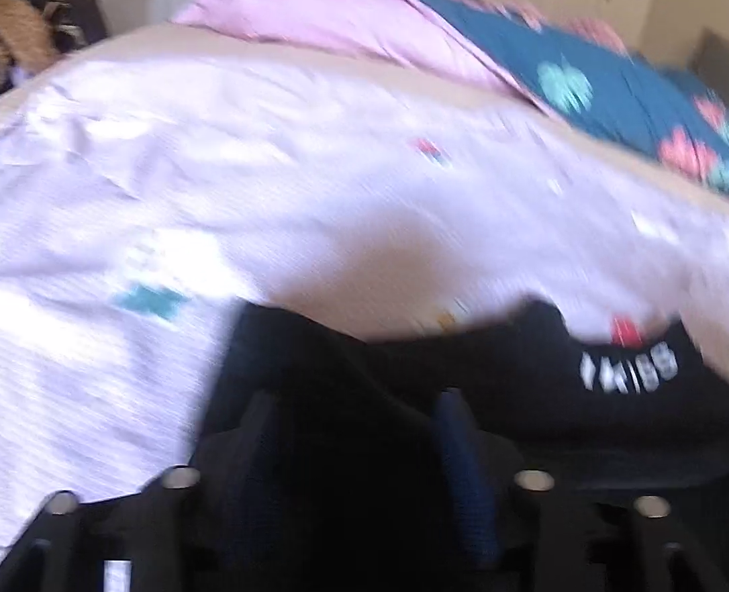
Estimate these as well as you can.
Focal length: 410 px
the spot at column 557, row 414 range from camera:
18.5 cm.
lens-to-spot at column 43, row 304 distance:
15.6 cm.
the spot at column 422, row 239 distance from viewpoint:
27.7 cm.
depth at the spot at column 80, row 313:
16.2 cm.
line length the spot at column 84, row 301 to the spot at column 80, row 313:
0.9 cm.
